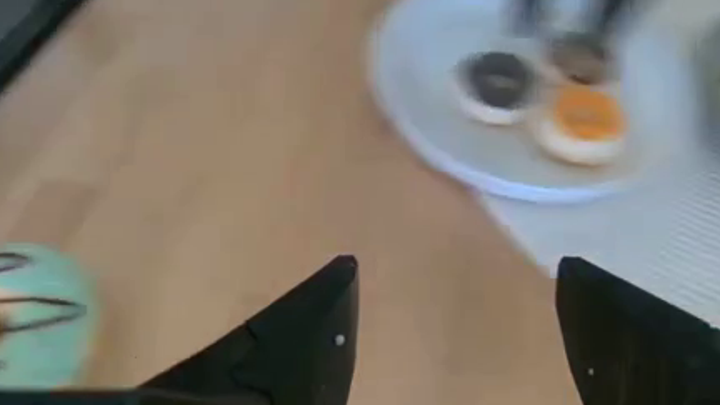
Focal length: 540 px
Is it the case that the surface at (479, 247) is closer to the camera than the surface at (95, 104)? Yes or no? yes
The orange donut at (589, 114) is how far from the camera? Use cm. around 29.7 cm
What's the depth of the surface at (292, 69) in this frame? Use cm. around 35.2 cm
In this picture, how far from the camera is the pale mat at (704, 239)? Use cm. around 27.7 cm
